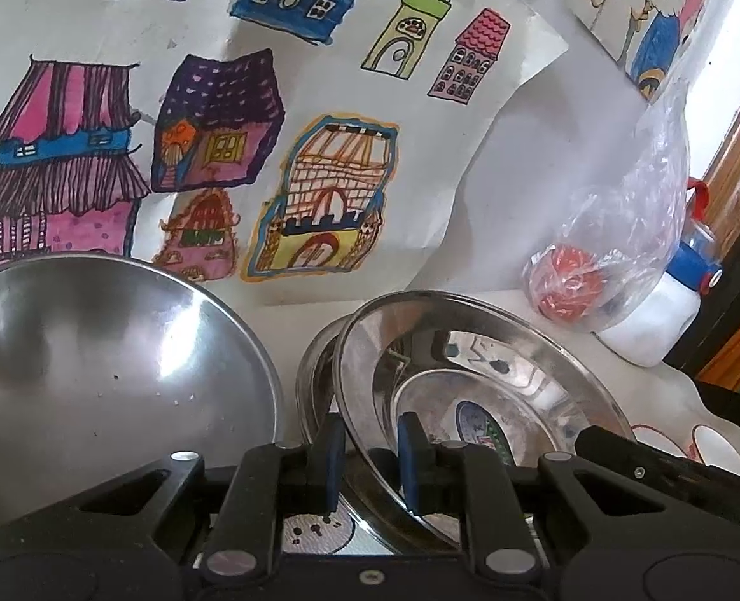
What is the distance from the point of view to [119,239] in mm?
195

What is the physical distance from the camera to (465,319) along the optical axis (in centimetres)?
24.0

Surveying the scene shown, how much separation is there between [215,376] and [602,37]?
353 millimetres

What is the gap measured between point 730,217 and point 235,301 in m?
0.529

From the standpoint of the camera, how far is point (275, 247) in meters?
0.251

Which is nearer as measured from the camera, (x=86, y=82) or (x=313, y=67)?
(x=86, y=82)

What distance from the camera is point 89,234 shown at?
0.606 ft

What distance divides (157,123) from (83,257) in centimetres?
6.1

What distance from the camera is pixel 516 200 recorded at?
0.372m

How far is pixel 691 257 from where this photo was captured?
0.384 m

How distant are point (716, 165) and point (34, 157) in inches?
24.34

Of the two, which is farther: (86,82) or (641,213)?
(641,213)

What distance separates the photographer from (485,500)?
7.5cm

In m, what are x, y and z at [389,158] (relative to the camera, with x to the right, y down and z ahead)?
(0.011, -0.081, 0.264)

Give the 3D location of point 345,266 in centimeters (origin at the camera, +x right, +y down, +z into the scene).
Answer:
(-1.5, -2.1, 29.0)

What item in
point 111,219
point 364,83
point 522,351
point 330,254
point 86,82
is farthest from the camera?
point 330,254

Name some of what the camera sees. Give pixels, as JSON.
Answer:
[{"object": "shiny steel plate", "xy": [494, 374]}, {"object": "large steel bowl", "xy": [87, 369]}]

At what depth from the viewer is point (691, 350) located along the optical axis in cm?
67.3
